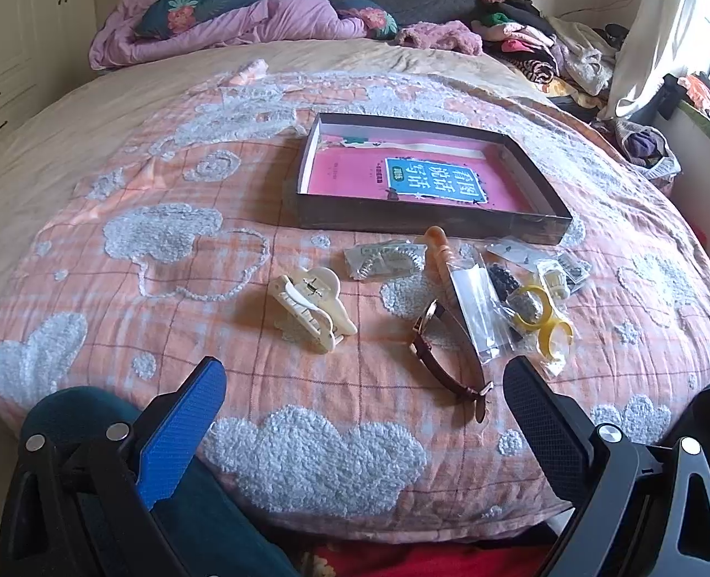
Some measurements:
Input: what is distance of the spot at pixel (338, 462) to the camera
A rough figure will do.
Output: Close to 212 millimetres.
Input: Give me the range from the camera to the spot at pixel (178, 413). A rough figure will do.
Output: I'd estimate 78 millimetres.
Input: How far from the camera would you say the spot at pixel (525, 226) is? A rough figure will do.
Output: Roughly 325 millimetres.
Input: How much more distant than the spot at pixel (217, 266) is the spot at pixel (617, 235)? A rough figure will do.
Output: My estimate is 76 millimetres.
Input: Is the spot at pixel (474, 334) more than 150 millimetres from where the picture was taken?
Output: yes
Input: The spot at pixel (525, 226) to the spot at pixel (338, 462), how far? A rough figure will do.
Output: I'd say 290 millimetres.
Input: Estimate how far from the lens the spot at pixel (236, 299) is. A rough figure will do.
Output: The spot at pixel (236, 299) sits about 270 millimetres away.
